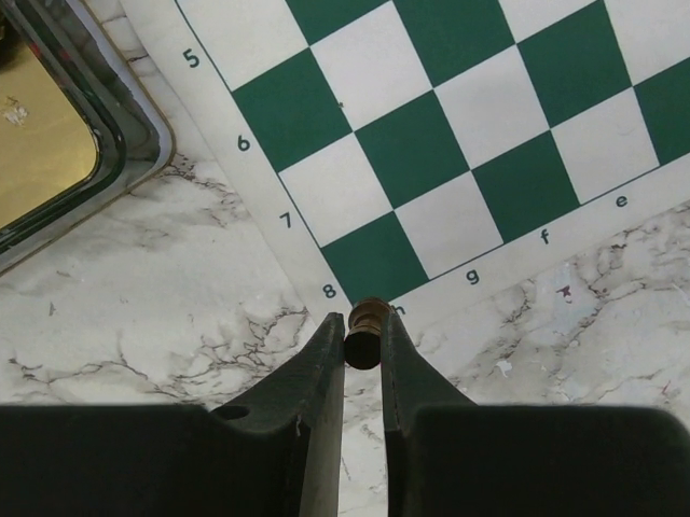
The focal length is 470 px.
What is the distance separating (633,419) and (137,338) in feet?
0.767

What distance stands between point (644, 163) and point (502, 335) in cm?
9.9

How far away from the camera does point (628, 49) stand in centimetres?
17.8

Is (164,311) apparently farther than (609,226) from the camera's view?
Yes

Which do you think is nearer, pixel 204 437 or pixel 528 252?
pixel 204 437

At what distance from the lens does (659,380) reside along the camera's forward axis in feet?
0.719

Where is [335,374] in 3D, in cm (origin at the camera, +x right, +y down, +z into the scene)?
(-0.2, 2.6, 10.5)

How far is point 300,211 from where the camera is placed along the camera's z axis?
0.207 metres

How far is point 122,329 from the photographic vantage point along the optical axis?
0.230 meters

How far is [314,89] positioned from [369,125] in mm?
26

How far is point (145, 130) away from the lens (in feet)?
0.587

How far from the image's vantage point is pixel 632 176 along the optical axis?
0.629ft

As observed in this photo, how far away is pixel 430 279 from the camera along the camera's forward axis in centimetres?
21.2

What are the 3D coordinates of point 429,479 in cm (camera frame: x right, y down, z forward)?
(0.6, 1.6, 3.3)

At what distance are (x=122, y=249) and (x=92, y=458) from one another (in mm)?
203

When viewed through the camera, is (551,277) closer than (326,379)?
No

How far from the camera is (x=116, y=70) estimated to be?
0.186 meters

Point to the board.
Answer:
[529, 108]
